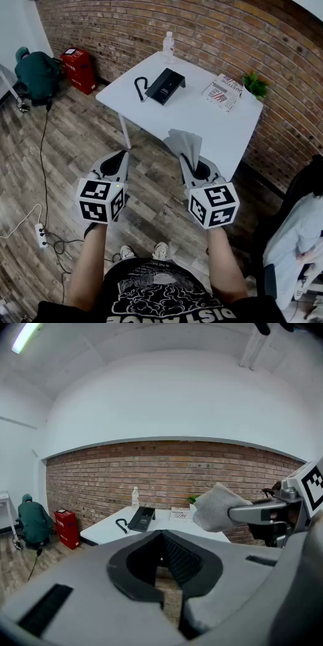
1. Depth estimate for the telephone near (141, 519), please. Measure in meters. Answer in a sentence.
The image puts the telephone near (141, 519) at a depth of 0.565m.
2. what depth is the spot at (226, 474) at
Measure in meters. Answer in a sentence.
The distance between the lens and the spot at (226, 474) is 0.836m.
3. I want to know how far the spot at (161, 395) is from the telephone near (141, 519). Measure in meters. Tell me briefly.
Straight-line distance, the spot at (161, 395) to the telephone near (141, 519): 1.114m.
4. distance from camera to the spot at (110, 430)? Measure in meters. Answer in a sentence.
Seen from the camera, the spot at (110, 430) lies at a depth of 0.839m.
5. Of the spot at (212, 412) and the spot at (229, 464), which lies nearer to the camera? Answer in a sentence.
In the comparison between the spot at (212, 412) and the spot at (229, 464), the closer to the camera is the spot at (212, 412).
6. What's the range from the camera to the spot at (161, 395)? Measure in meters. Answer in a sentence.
From the viewpoint of this photo, the spot at (161, 395) is 0.737m away.
